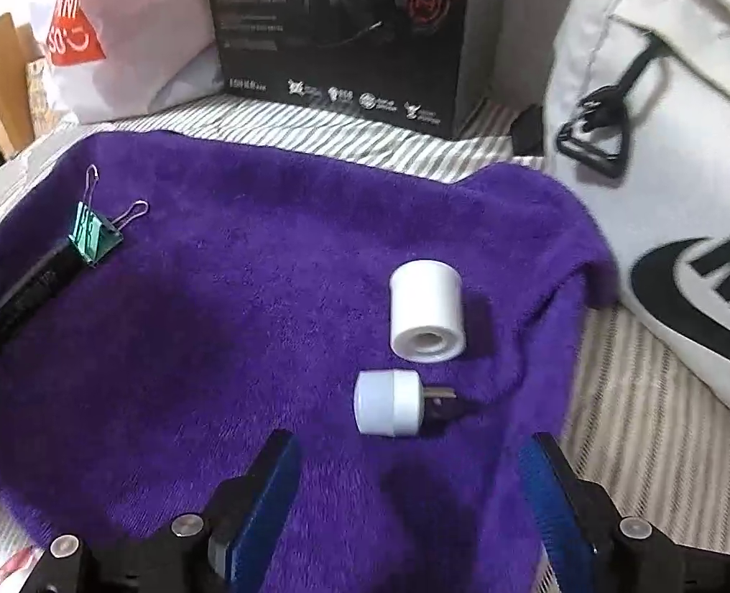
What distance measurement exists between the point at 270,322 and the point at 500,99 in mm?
274

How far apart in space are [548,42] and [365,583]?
35.7 cm

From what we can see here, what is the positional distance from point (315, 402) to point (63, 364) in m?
0.137

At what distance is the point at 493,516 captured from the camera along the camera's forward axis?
4.89 inches

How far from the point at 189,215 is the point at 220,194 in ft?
0.077

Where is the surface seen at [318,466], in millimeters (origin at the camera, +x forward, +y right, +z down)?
(154, -18, 62)

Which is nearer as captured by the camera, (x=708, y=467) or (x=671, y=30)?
(x=671, y=30)

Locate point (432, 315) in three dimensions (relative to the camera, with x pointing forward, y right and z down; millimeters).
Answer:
(162, 25, 7)

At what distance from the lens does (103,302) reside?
210 mm

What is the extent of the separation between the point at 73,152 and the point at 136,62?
0.327ft

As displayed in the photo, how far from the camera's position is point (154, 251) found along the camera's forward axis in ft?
0.756

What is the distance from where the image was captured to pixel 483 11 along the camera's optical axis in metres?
0.242

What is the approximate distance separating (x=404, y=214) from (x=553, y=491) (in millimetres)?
150

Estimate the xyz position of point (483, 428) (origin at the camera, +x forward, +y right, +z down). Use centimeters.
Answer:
(15.9, 4.5, 5.0)

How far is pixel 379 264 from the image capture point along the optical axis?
213mm

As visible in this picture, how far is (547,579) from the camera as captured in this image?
0.408 feet

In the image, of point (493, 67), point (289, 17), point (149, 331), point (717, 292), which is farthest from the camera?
point (493, 67)

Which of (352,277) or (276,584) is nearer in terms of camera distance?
(276,584)

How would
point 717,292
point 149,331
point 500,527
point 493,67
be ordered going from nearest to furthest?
point 500,527, point 717,292, point 149,331, point 493,67

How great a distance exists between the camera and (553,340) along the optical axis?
15.2cm

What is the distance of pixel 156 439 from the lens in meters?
0.162

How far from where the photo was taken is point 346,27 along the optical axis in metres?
0.261

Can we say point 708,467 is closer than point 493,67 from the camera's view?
Yes
